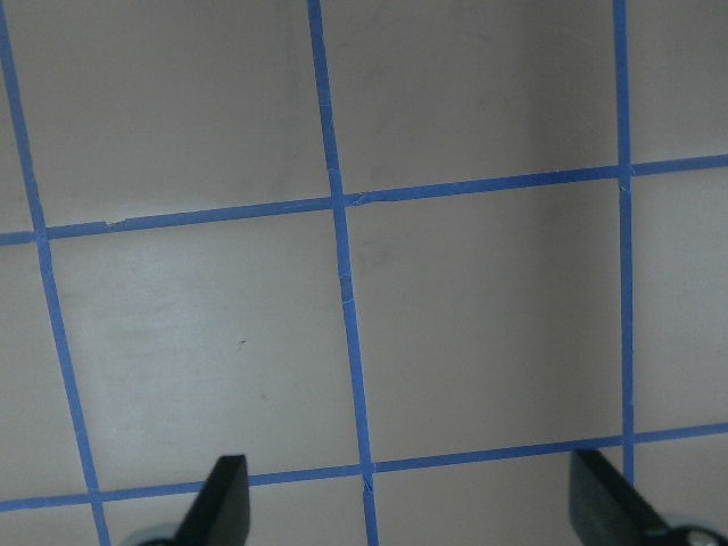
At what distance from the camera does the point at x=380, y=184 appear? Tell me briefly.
Looking through the camera, the point at x=380, y=184 is about 434 millimeters away.

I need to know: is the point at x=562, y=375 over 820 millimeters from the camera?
no

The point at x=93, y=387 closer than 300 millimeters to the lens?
no

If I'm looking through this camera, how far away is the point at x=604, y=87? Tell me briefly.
The point at x=604, y=87 has a depth from the camera of 424 millimeters.

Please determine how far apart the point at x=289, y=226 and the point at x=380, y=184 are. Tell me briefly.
The Euclidean distance from the point at x=289, y=226 to the point at x=380, y=184 measures 83 millimeters.

